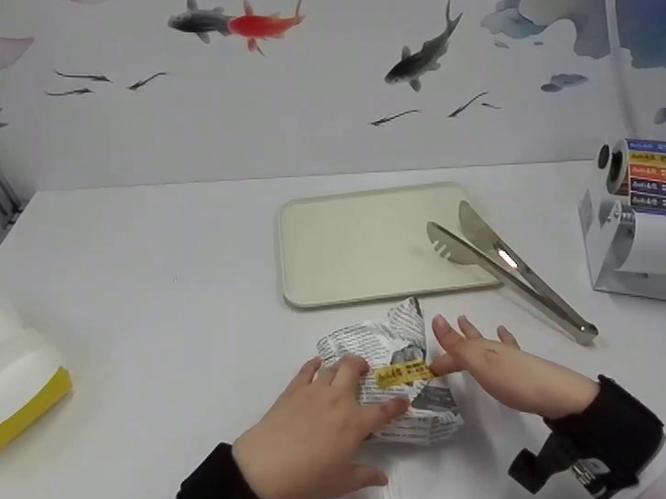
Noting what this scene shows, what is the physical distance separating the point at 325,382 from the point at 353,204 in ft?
1.27

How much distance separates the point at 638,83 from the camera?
2.465ft

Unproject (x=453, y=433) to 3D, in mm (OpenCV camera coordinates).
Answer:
(117, 180, 487)

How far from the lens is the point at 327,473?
38.2 centimetres

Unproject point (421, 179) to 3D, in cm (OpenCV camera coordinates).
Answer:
(14.8, -11.9, 82.1)

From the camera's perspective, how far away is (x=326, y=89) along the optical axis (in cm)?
74.1

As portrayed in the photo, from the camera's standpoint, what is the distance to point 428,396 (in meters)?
0.49

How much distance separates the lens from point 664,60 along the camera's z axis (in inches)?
28.45

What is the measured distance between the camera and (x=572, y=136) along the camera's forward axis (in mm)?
810

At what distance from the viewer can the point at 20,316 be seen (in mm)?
604

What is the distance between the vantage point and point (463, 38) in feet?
2.29

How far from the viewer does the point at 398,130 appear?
0.79 meters

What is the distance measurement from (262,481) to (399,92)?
593 mm

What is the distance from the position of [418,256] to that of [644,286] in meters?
0.28

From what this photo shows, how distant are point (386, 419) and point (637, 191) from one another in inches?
16.60

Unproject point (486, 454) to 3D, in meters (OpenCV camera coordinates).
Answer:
(0.153, 0.205, 0.497)
